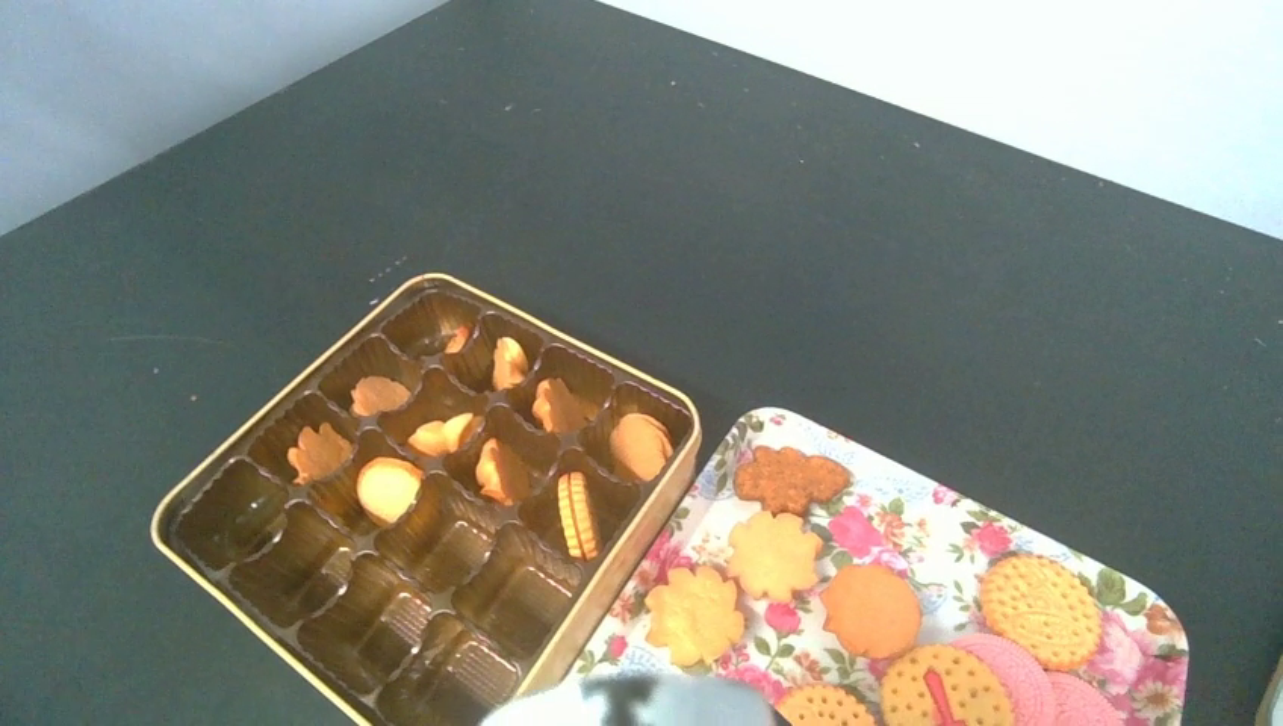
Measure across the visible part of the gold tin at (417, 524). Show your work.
Physical size ≈ 17.9 cm
Opposite edges: (295, 667), (576, 340)
Size in the image = √((576 − 295)² + (667 − 340)²) = 431 px
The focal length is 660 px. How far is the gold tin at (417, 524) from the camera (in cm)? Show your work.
Depth = focal length × physical size / size in the image = 660 × 17.9 / 431 = 27.4 cm
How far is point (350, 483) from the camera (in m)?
0.300
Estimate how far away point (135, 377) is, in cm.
39.1
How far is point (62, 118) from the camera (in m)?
0.524
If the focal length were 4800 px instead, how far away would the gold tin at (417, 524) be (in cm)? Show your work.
Depth = focal length × physical size / size in the image = 4800 × 17.9 / 431 = 199.4 cm
